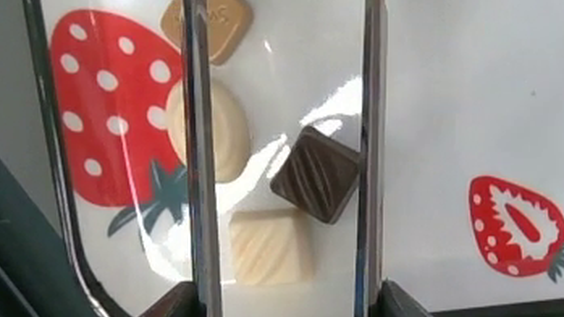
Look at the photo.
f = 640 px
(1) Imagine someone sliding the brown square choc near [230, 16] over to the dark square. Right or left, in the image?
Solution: Right
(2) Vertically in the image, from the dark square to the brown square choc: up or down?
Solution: Up
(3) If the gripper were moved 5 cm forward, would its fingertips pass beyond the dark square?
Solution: No
